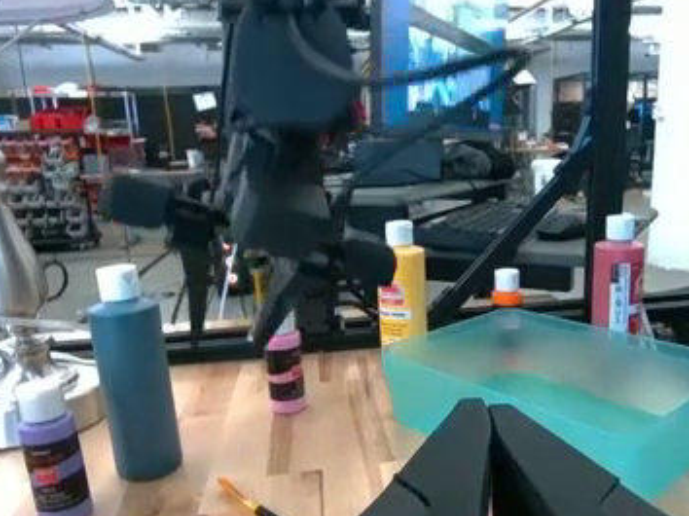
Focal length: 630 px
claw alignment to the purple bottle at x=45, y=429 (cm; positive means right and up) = [-26.7, -15.7]
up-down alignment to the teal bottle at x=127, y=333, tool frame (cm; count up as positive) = -11.3
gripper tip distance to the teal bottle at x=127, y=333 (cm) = 41.9
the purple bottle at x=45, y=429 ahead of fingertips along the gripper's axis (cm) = 26.9
